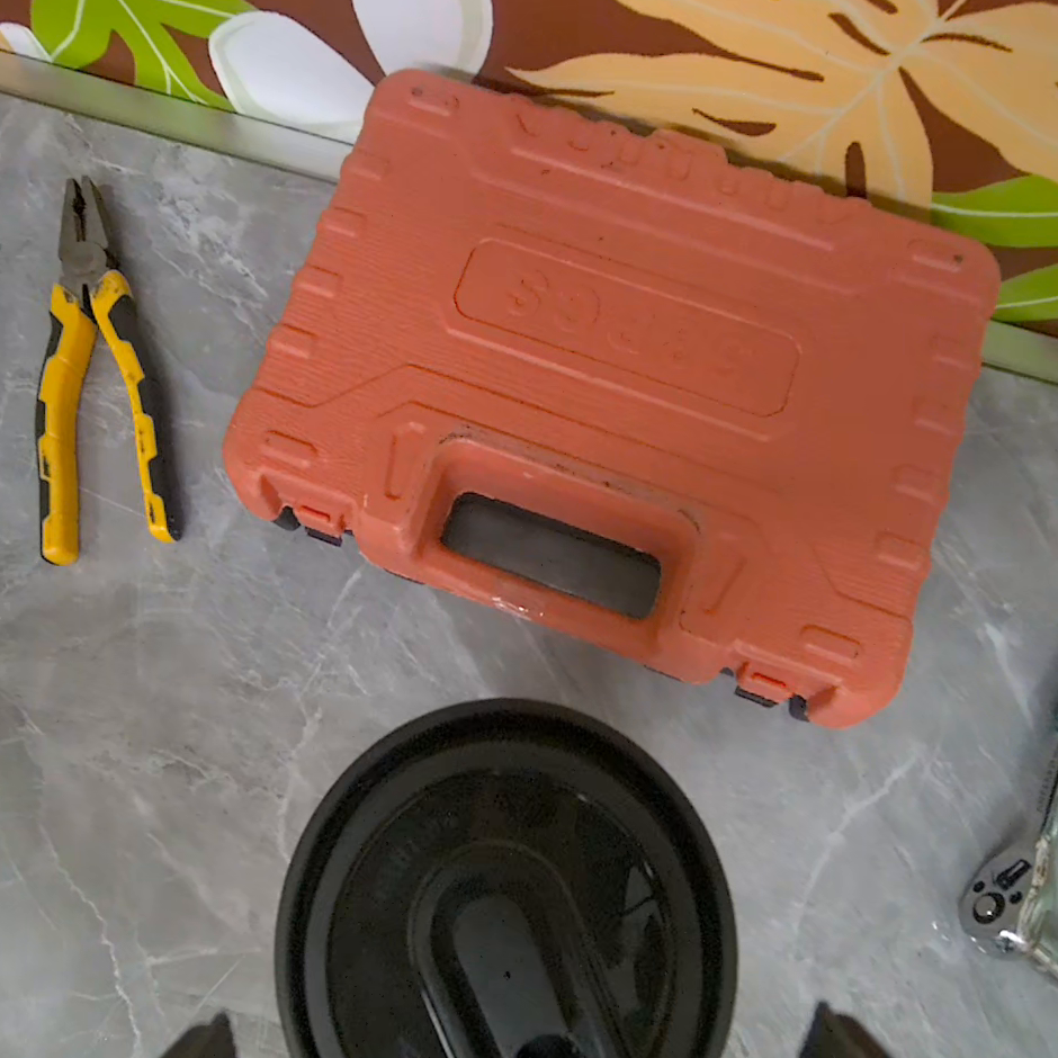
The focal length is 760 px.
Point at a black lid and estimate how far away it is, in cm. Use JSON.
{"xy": [502, 944], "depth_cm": 13.3}
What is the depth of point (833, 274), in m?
0.29
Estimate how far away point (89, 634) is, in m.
0.34
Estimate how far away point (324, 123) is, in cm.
39.1
